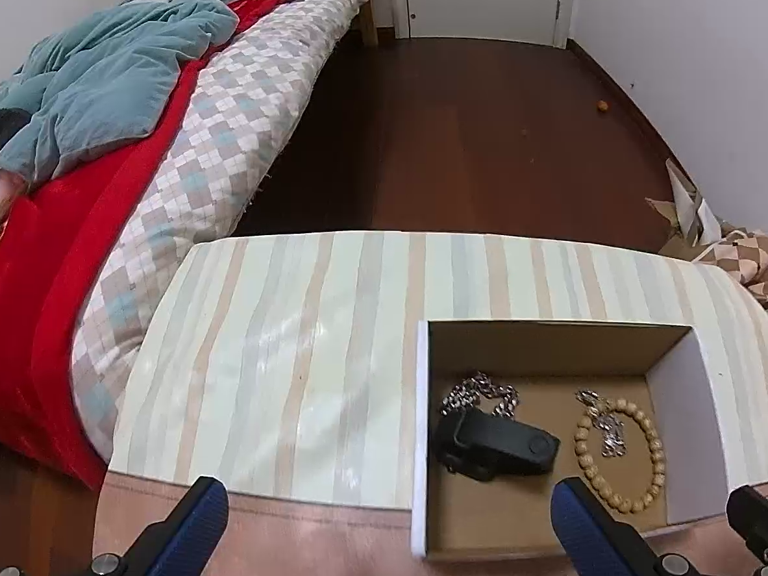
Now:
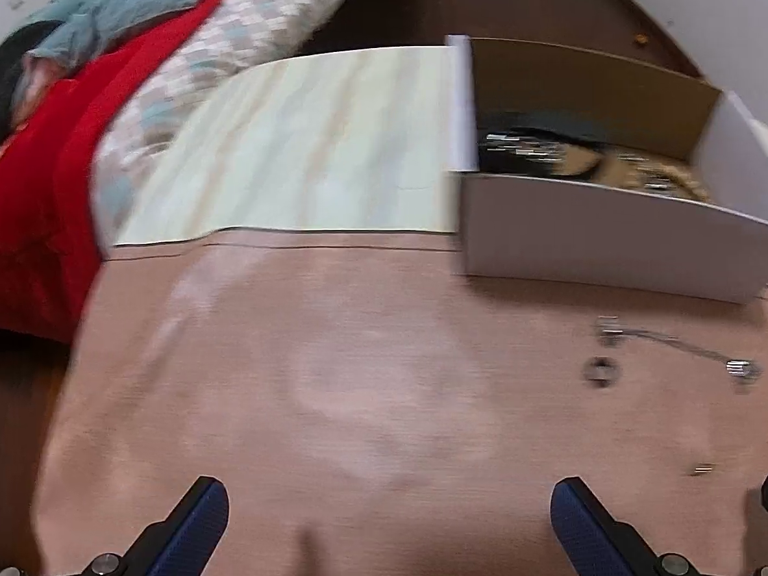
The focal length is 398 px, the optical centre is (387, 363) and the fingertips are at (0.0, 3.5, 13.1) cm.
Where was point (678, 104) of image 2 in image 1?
[635, 343]
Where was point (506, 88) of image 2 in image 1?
[462, 350]
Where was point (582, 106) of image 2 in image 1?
[540, 357]
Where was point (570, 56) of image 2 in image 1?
[524, 328]
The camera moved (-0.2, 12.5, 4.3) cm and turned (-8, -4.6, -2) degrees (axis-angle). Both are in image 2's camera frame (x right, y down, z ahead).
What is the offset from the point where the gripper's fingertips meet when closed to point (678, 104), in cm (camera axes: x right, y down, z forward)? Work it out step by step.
Match in image 1: (635, 343)
Lens distortion: too large to triangulate
Depth ≈ 15.5 cm
Right of the camera ≈ 17.8 cm
Down from the camera ≈ -15.9 cm
From the fingertips = (right, down, depth) - fingertips = (17.8, -15.9, 15.5) - (0.0, 3.5, 13.1) = (17.8, -19.4, 2.4) cm
Would closing now pinch that exact spot? no
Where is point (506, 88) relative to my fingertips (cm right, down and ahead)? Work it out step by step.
Match in image 1: (462, 350)
Lens distortion: too large to triangulate
Depth ≈ 18.4 cm
Right of the camera ≈ 6.9 cm
Down from the camera ≈ -16.0 cm
From the fingertips = (right, down, depth) - fingertips = (6.9, -16.0, 18.4) - (0.0, 3.5, 13.1) = (6.9, -19.5, 5.3) cm
Would closing now pinch that exact spot? no
